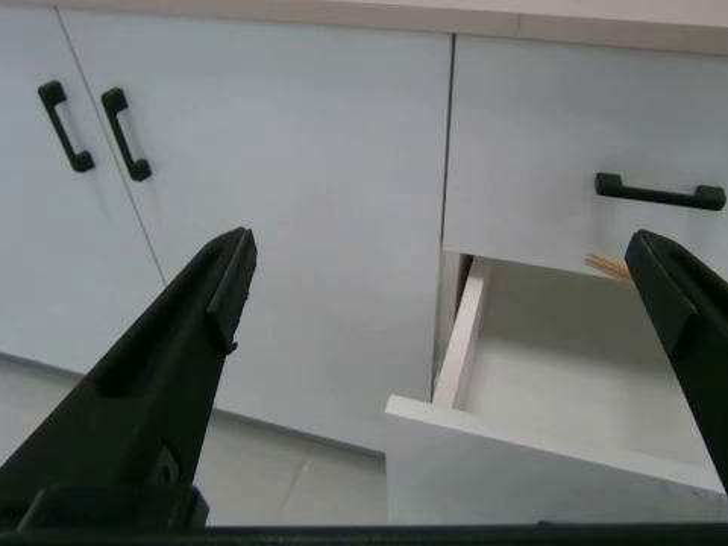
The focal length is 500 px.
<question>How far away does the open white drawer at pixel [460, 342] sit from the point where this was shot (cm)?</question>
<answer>47.9 cm</answer>
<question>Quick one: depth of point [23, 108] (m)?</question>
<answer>0.604 m</answer>
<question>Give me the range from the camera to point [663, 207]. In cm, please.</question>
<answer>41.8 cm</answer>
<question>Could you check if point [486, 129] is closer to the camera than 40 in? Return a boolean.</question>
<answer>true</answer>
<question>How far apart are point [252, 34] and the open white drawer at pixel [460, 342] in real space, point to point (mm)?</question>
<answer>340 mm</answer>
